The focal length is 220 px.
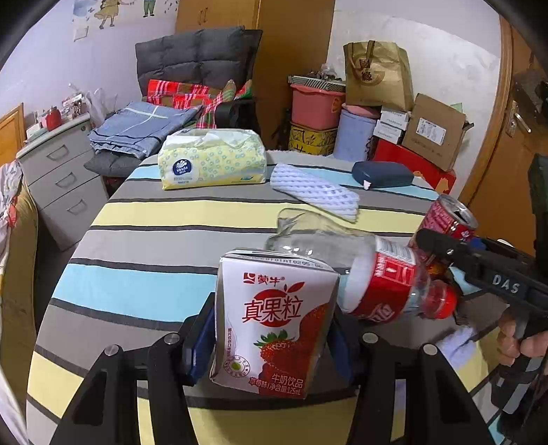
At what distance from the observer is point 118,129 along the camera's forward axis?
495mm

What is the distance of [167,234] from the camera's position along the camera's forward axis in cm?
18.6

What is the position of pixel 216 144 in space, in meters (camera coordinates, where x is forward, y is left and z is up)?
(0.234, 0.066, 0.092)

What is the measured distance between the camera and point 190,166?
0.231m

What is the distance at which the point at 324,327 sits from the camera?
0.081 metres

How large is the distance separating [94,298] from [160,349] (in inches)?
4.69

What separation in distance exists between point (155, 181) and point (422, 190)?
0.463 m

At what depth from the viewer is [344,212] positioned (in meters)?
0.229

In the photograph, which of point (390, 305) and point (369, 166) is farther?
point (369, 166)

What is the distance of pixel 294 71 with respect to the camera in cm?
84.3

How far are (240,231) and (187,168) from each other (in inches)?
4.07

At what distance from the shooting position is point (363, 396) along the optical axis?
0.142 ft

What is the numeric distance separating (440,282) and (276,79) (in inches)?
38.54

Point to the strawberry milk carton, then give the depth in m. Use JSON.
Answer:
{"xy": [274, 324], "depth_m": 0.081}

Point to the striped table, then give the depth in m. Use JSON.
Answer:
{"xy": [151, 237], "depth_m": 0.181}

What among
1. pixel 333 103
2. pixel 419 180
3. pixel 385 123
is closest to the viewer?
pixel 419 180

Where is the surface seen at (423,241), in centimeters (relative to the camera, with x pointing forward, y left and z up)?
(14.5, -12.2, -1.3)

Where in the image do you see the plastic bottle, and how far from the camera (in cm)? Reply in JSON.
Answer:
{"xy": [376, 279], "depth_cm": 11.0}

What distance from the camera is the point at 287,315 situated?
8.1 centimetres

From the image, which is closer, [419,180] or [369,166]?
[369,166]
